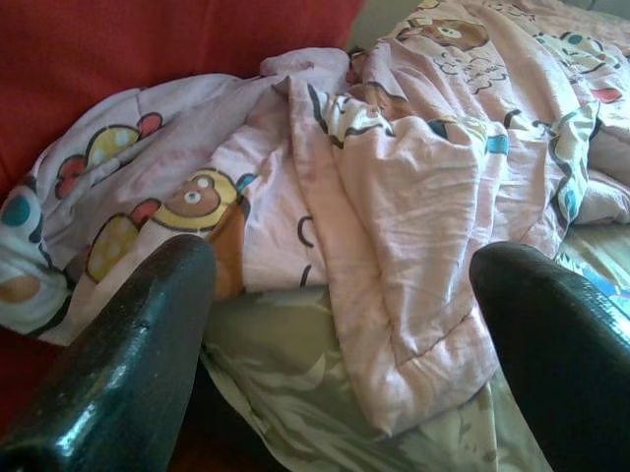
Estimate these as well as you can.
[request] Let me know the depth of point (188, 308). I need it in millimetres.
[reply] The camera is 82 millimetres from point (188, 308).
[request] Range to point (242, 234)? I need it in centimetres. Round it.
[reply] 35 centimetres, roughly.
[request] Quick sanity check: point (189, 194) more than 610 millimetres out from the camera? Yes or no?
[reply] no
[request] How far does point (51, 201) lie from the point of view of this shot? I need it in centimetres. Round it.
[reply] It's 36 centimetres away.
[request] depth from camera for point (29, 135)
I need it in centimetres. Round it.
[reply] 37 centimetres, roughly.
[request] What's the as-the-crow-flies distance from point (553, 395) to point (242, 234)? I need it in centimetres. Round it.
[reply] About 30 centimetres, straight-line.
